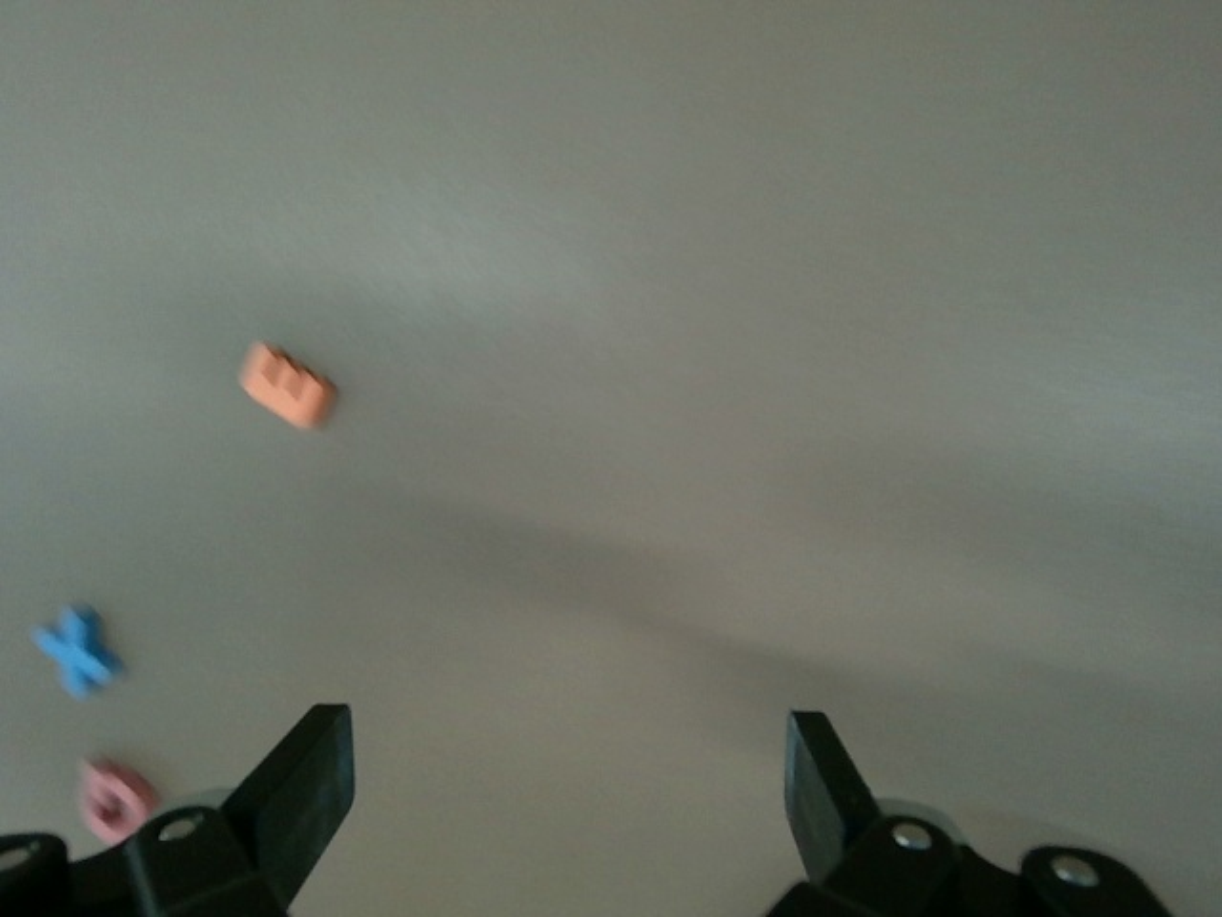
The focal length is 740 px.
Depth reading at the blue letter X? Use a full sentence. The z-distance from the camera to the blue letter X is 322 mm.
